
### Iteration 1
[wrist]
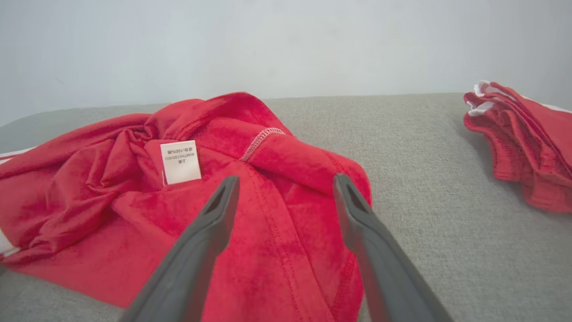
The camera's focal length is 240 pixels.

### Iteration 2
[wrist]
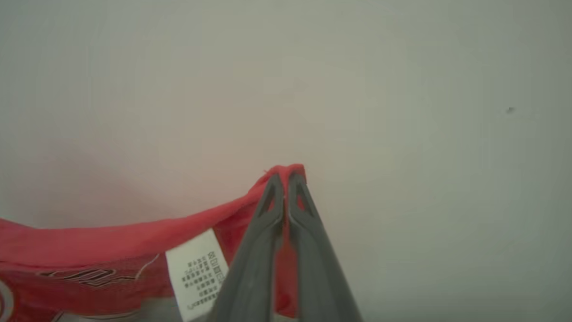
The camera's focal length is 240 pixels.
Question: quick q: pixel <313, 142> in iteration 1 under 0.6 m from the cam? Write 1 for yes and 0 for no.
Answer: 1

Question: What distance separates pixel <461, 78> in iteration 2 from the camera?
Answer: Roughly 0.244 m

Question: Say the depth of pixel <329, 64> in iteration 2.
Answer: Roughly 0.257 m

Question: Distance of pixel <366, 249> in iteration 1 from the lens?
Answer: Roughly 0.070 m

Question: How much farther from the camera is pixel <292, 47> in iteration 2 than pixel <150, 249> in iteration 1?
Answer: 0.081 m

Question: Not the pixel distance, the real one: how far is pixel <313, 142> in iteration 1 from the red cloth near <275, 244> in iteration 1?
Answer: Roughly 0.140 m

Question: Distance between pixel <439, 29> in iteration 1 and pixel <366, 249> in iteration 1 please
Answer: Roughly 0.538 m

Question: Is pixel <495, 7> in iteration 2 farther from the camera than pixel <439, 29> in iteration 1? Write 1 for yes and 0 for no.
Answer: 0

